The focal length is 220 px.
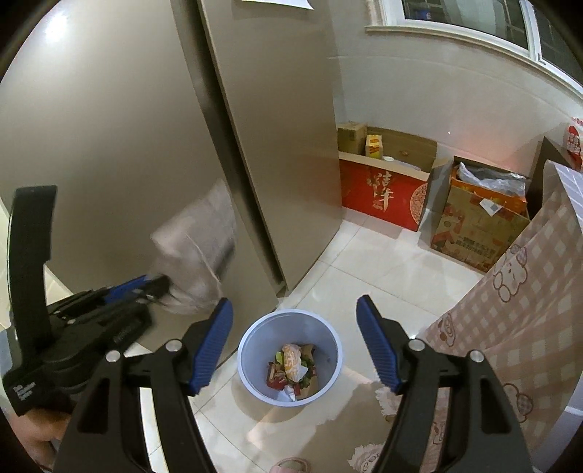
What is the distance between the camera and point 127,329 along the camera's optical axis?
0.083 metres

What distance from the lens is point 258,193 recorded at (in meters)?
0.540

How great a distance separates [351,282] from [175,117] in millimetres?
805

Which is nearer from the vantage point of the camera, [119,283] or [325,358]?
[119,283]

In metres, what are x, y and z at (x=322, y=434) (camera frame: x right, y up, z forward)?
(0.090, -0.577, 0.487)

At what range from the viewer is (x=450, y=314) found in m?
0.273

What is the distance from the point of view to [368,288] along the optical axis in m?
0.832

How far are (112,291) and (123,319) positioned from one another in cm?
7.5

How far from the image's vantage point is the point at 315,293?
0.863m

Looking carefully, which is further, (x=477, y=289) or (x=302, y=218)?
(x=302, y=218)

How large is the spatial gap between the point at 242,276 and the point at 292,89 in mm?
531

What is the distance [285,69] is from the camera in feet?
1.447

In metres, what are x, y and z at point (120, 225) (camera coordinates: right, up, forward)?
(-0.293, 0.030, 0.300)

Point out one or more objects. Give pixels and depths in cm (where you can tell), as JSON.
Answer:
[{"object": "red box", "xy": [382, 196], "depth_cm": 97.1}, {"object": "tall beige fridge", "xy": [145, 127], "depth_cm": 27.0}, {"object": "blurred grey-white plastic bag", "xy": [198, 243]}, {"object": "pink slipper", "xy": [291, 465]}, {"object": "checked cloth", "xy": [528, 309]}, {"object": "pale blue trash bin", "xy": [289, 354], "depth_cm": 62.9}]

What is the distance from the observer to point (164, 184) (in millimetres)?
344

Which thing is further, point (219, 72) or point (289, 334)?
point (289, 334)

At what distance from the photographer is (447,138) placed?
756 millimetres

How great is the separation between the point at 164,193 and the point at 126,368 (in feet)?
1.181
